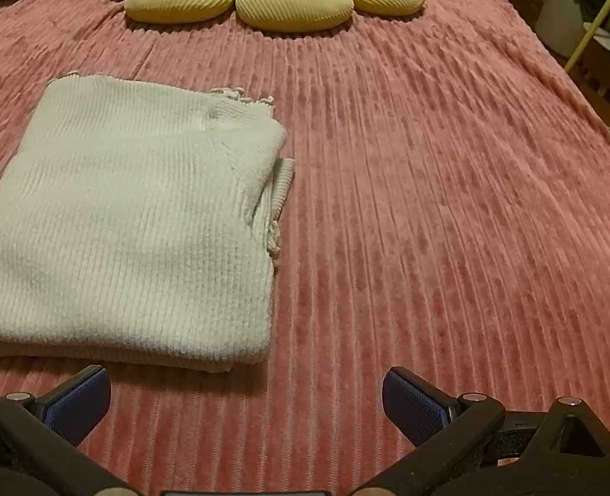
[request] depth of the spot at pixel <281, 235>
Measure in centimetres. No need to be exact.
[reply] Approximately 31 centimetres
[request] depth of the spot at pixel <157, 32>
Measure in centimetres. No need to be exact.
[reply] Approximately 50 centimetres
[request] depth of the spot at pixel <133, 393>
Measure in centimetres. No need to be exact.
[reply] Approximately 22 centimetres
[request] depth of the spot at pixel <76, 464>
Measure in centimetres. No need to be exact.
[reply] Approximately 6 centimetres
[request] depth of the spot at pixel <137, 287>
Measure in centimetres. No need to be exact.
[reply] Approximately 22 centimetres
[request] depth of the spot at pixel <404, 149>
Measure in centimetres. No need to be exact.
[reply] Approximately 38 centimetres
